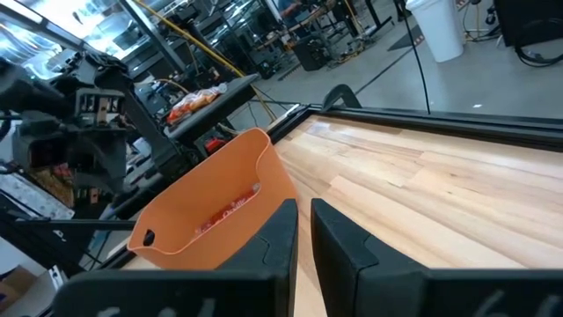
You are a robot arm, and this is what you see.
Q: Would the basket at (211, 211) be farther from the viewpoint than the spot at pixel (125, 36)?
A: no
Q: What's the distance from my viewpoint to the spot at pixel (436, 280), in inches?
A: Estimated at 1.5 in.
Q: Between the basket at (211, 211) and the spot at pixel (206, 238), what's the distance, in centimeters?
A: Roughly 16.8 cm in a straight line.
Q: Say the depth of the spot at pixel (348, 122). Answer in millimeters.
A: That's 621 mm.
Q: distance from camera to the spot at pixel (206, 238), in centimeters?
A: Approximately 42.4 cm.
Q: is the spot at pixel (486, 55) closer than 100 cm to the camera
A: no
